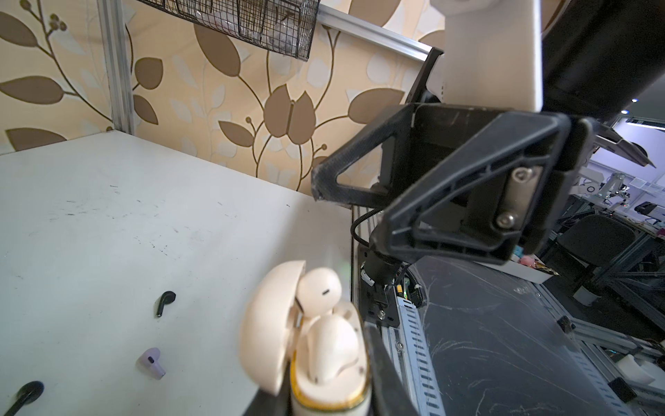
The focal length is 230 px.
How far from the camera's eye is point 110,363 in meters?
0.246

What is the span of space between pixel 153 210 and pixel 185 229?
80mm

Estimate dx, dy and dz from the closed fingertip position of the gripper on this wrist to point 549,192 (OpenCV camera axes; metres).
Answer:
(0.099, -0.057, 0.011)

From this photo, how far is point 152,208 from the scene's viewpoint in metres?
0.447

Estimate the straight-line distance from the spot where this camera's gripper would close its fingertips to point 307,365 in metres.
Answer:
0.033

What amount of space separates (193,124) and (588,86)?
2.675ft

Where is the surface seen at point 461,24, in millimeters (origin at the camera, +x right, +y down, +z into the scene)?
(65, -86, 116)

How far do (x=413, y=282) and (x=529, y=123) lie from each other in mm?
456

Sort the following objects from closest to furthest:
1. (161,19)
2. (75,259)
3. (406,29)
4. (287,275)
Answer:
(287,275)
(75,259)
(406,29)
(161,19)

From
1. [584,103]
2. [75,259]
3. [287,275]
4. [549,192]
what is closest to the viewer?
[287,275]

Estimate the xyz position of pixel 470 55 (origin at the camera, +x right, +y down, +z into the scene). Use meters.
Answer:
(0.073, -0.074, 0.122)

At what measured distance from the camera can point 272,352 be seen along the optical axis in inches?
2.55

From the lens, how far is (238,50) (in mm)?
604

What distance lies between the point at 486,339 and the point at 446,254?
17.91 inches

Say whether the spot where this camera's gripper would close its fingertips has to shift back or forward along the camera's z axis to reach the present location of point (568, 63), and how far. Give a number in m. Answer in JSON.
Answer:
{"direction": "forward", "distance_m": 0.038}

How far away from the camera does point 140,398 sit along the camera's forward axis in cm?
23.2

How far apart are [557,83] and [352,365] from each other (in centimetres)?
18.6

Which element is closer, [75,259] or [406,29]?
[75,259]

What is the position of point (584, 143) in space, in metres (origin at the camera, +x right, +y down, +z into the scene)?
(0.106, -0.025, 0.097)

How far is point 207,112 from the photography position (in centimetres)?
68.0

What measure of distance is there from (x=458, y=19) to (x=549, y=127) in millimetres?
67

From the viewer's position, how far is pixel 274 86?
0.633m

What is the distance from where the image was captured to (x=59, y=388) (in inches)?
8.69

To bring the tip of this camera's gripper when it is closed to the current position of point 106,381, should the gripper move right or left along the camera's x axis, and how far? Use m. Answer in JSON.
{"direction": "left", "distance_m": 0.227}

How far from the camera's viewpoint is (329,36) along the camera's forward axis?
1.878 feet

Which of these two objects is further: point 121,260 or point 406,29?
point 406,29

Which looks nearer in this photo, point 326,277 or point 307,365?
point 307,365
